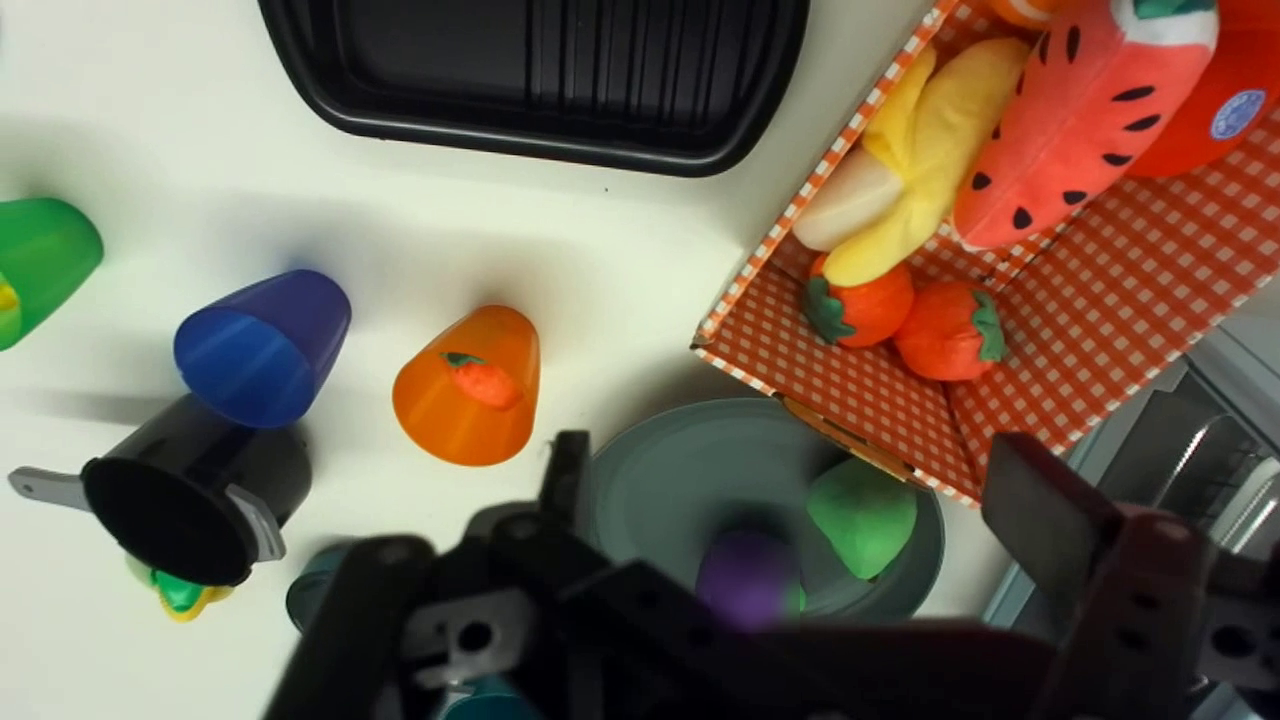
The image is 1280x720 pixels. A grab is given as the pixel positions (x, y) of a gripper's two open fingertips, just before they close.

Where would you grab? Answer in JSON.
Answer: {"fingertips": [[417, 329], [554, 395]]}

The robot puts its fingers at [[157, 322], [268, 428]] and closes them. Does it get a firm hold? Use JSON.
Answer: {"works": false, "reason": "slips"}

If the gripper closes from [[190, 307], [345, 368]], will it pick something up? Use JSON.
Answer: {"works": true}

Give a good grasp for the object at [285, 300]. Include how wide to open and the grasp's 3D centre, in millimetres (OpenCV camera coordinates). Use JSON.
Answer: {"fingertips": [[197, 294], [328, 399]], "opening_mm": 90, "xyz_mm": [-218, -7, 423]}

